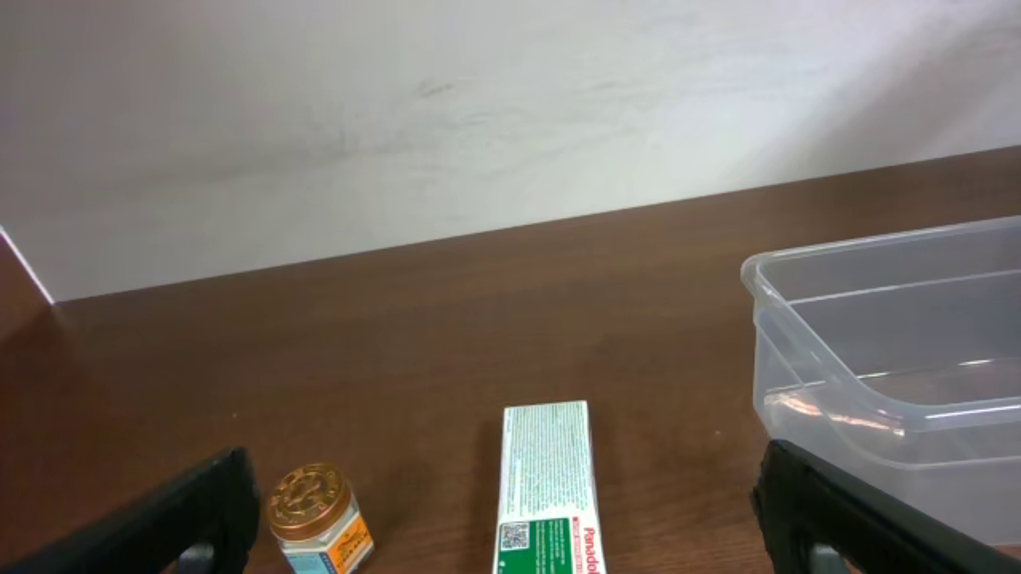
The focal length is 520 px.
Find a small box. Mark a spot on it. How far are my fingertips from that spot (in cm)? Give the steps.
Where the fingertips would meet: at (506, 471), depth ≈ 9.5 cm
Small box: at (547, 515), depth ≈ 24.7 cm
Ahead = object depth - fingertip depth = 24.7 - 9.5 = 15.2 cm
Right of the fingertips ≈ 1.8 cm
Down from the fingertips ≈ 7.5 cm
Straight-line distance = √(ahead² + right² + down²) = √(15.2² + 1.8² + 7.5²) = 17.0 cm
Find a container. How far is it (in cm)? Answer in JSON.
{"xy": [887, 311], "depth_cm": 30.6}
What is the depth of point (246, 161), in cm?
57.6
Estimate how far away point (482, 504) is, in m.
0.29
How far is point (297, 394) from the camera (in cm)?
40.6
